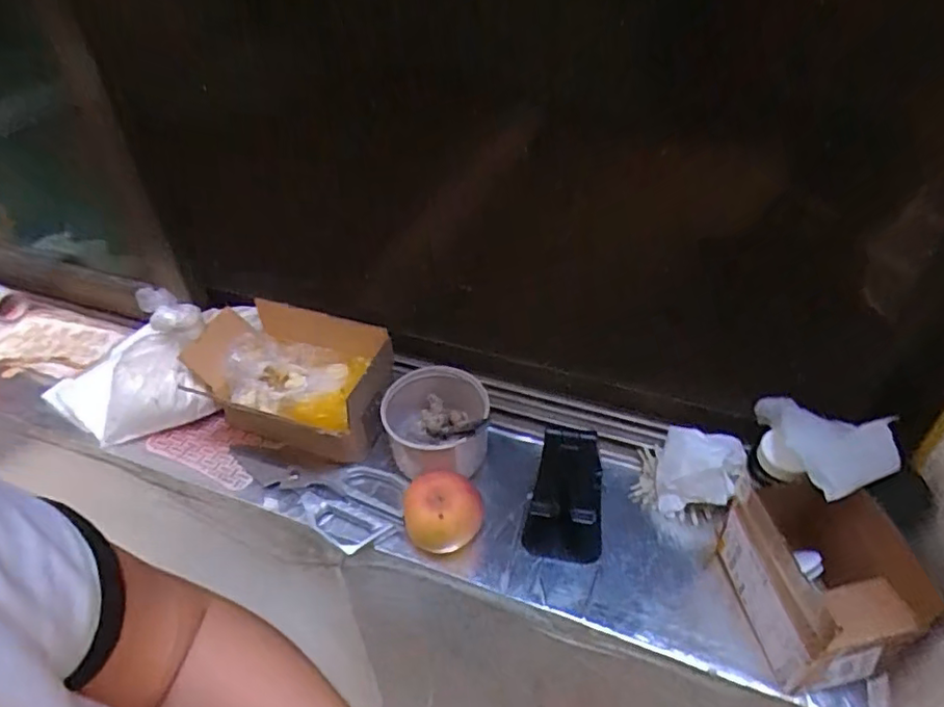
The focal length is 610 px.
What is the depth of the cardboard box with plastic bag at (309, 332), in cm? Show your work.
Edges: (182, 350), (379, 400)
Physical size ≈ 22.5 cm
Apparent size = √((379 − 182)² + (400 − 350)²) = 203 px
Depth = focal length × physical size ÷ apparent size = 610 × 22.5 ÷ 203 = 67.6 cm
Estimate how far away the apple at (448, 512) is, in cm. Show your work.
Edges: (444, 470), (444, 554)
Physical size ≈ 8.0 cm
Apparent size = 554 − 470 = 84 px
Depth = focal length × physical size ÷ apparent size = 610 × 8.0 ÷ 84 = 58.1 cm
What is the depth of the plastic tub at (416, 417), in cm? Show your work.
Edges: (435, 365), (435, 470)
Physical size ≈ 11.0 cm
Apparent size = 470 − 365 = 105 px
Depth = focal length × physical size ÷ apparent size = 610 × 11.0 ÷ 105 = 63.9 cm
